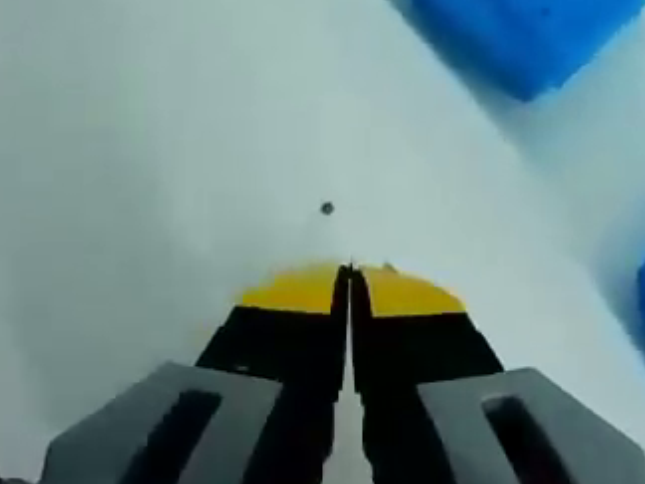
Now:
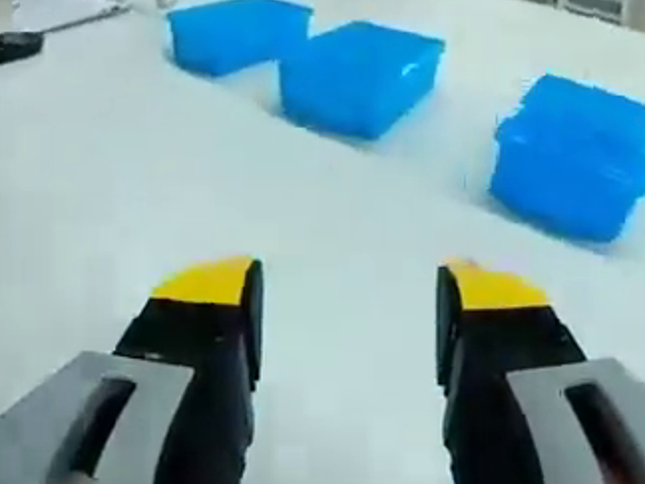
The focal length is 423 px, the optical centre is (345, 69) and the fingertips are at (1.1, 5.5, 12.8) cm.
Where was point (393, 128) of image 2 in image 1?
[562, 87]
